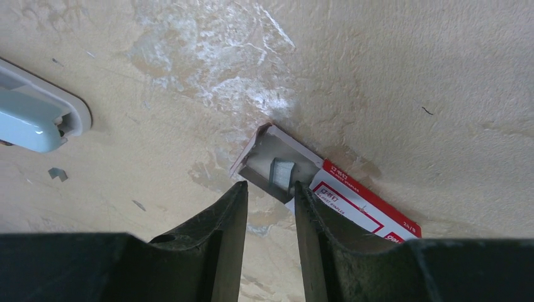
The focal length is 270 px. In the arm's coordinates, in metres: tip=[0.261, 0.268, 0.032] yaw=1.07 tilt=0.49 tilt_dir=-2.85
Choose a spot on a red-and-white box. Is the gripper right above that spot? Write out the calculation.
Red-and-white box: at (352, 201)
Where the gripper would land: (275, 192)
Error right in the picture ≈ 0.043 m
Error up in the picture ≈ 0.002 m
Picture right, in the arm's axes = (cos(yaw), sin(yaw)) = (cos(1.07), sin(1.07)) = (0.480, 0.877)
Picture up, in the arm's axes = (-sin(yaw), cos(yaw)) = (-0.877, 0.480)
Move = error right × picture right + error up × picture up = 0.043 × (0.480, 0.877) + 0.002 × (-0.877, 0.480) = (0.019, 0.039) m
Goal = tip + move = (0.261, 0.268) + (0.019, 0.039) = (0.280, 0.307) m
Length of the move = √(0.019² + 0.039²) = 0.043 m
Lined up (within 0.02 m)? 0.043 ≥ 0.02, so no
